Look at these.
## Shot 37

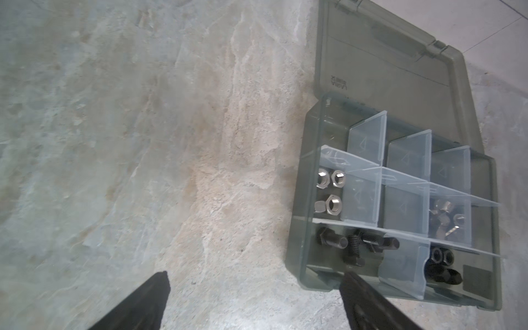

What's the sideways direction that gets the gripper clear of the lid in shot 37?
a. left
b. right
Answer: a. left
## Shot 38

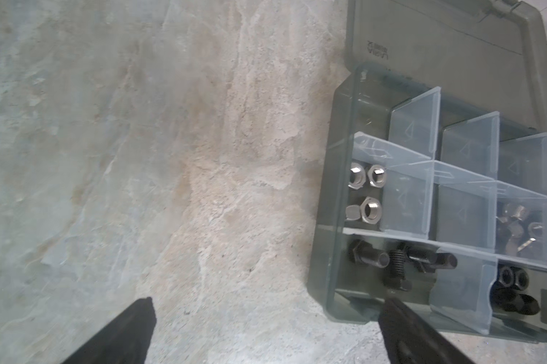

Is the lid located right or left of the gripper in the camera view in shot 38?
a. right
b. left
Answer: a. right
